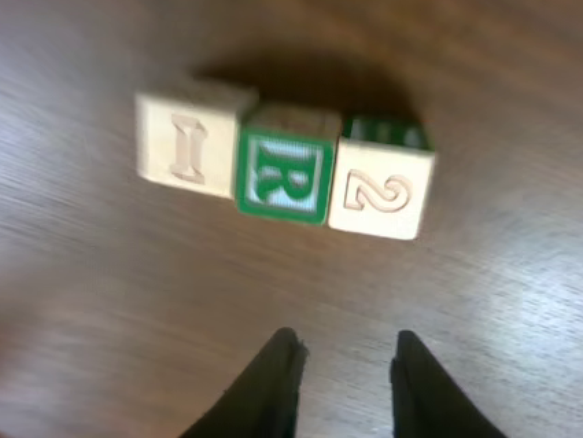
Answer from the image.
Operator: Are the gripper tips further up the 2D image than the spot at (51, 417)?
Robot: Yes.
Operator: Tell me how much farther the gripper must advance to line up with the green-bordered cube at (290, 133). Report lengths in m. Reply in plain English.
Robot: The gripper's remaining advance to be level with the green-bordered cube at (290, 133) is 0.058 m.
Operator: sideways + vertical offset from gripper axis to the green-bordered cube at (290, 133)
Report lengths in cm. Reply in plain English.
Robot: In the gripper frame, pointing the fingers straight at the green-bordered cube at (290, 133) calls for a shift of 1.6 cm to the left and 3.0 cm up.
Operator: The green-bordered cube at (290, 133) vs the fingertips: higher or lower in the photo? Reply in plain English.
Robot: In the photo, the green-bordered cube at (290, 133) appears higher than the fingertips.
